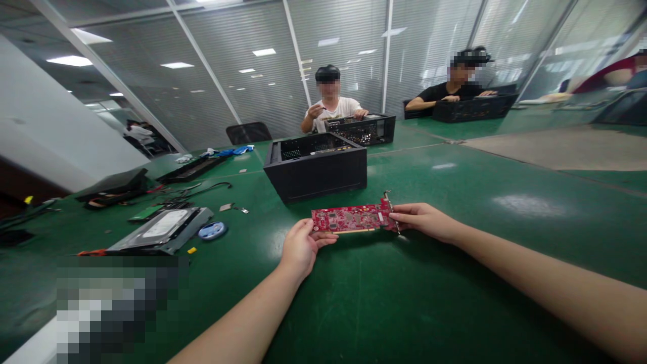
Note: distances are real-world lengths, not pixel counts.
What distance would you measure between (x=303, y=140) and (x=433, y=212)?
62.0 cm

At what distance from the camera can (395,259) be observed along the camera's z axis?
0.294m

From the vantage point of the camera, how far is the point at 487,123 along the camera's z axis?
1040mm

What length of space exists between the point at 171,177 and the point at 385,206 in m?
1.115

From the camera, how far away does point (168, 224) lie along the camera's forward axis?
1.316ft

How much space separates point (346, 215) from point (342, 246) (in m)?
0.085

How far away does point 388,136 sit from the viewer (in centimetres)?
91.6

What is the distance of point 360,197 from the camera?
48.9 cm

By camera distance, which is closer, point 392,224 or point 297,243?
point 297,243

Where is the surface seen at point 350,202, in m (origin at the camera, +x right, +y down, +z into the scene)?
(0.074, 0.060, 0.477)

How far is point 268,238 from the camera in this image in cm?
38.6

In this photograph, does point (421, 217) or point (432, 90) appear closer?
point (421, 217)

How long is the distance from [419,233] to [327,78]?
1343mm

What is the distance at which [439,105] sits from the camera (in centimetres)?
126.2

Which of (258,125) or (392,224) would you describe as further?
(258,125)

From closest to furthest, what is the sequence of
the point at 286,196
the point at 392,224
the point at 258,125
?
the point at 392,224, the point at 286,196, the point at 258,125

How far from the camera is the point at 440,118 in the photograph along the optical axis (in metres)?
1.263

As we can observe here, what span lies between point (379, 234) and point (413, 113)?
5.497 ft

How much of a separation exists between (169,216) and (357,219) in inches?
20.39

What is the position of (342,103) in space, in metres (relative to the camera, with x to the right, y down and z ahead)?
(0.142, -0.958, 1.352)

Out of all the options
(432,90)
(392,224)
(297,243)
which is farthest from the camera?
(432,90)

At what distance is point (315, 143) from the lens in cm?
73.0

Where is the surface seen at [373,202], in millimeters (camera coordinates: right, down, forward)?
(137, 57, 454)
